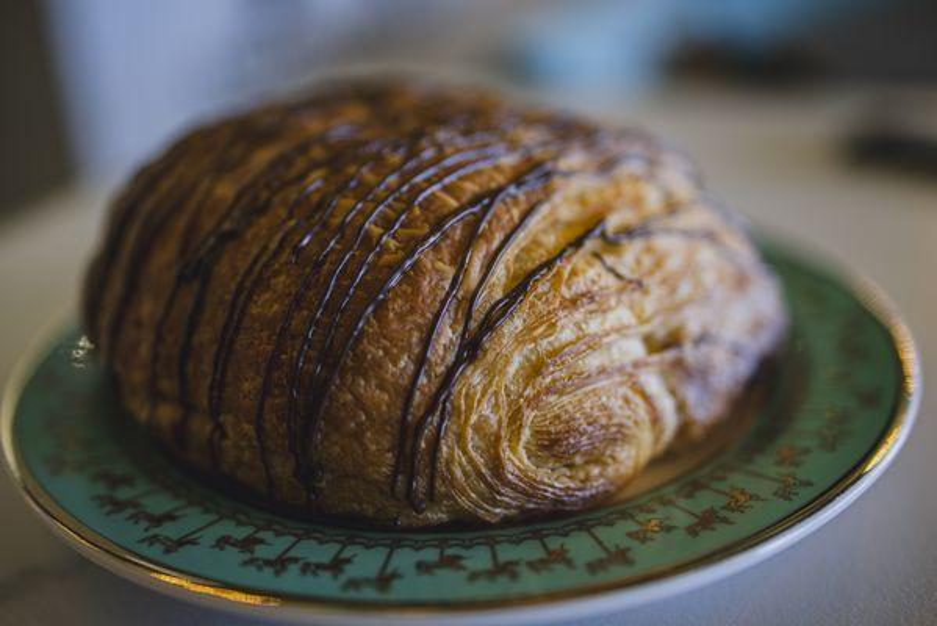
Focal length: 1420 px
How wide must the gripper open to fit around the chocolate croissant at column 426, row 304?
72 mm

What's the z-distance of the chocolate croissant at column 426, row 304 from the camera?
223 mm

